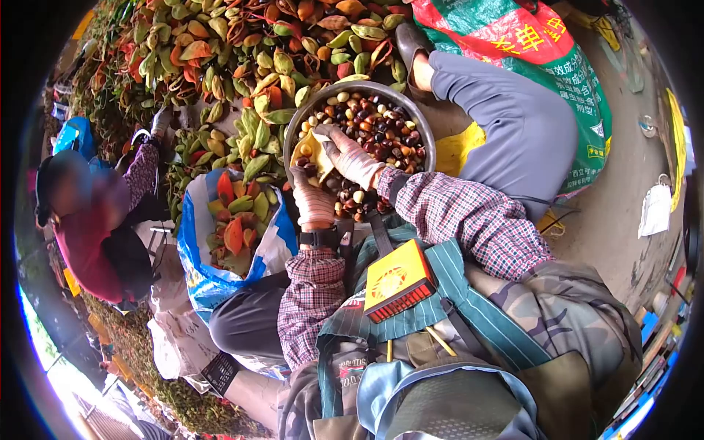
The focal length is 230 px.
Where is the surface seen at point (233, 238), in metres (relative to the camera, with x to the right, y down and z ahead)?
(-0.357, 0.040, 0.573)

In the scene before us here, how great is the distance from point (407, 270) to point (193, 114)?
0.837 m

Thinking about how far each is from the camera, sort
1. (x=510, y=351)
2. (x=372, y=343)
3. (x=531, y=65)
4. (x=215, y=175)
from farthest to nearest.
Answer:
(x=215, y=175) > (x=531, y=65) > (x=372, y=343) > (x=510, y=351)

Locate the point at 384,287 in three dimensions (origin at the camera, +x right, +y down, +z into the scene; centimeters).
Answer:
(3.2, 8.0, 27.6)

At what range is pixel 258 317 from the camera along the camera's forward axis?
1.181 ft

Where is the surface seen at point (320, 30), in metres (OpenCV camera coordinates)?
(-0.097, -0.495, 0.414)

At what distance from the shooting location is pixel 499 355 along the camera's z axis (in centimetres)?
12.9

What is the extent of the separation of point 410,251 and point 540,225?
35.7 cm

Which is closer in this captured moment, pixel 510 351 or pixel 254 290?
pixel 510 351

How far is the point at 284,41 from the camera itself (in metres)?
0.415

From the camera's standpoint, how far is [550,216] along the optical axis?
386 mm

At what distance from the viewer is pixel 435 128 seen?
534 mm

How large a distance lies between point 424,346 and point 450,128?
530mm

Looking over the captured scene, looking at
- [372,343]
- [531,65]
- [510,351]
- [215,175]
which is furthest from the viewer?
[215,175]

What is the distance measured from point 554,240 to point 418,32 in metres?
0.754

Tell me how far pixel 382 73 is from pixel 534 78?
1.254 feet

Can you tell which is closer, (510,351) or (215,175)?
(510,351)

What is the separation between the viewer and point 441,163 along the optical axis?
56.0 cm

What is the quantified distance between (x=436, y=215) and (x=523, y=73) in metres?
0.420

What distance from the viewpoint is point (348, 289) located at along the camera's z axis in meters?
0.411

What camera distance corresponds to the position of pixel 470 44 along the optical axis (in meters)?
0.331

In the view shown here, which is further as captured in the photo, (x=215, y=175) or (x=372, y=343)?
(x=215, y=175)

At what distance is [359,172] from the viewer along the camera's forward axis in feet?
1.232
